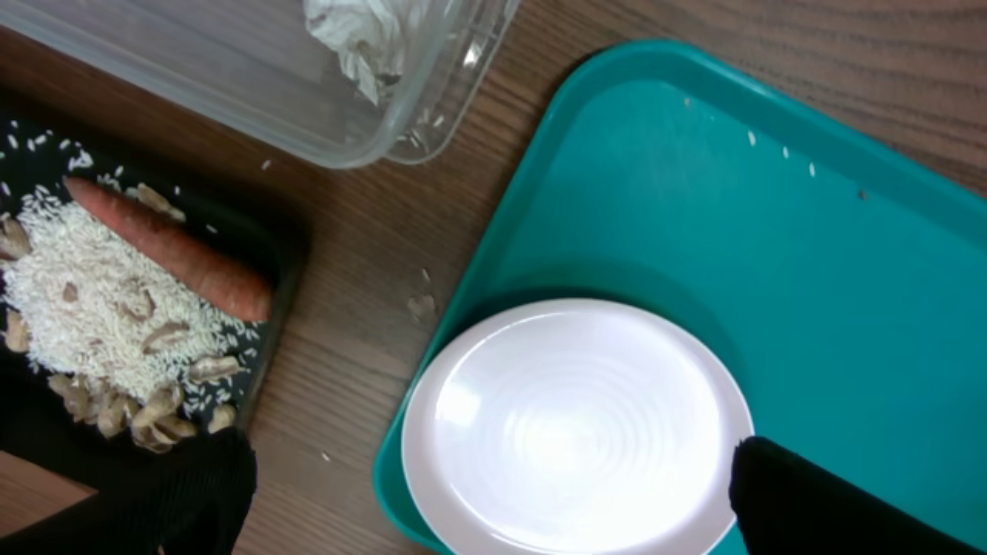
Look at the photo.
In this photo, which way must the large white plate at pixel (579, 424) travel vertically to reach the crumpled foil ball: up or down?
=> Up.
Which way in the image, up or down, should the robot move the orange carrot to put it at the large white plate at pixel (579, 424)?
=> Down.
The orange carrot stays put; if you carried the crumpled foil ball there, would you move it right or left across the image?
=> Left.
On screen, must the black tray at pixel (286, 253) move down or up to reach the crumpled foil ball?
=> Up.
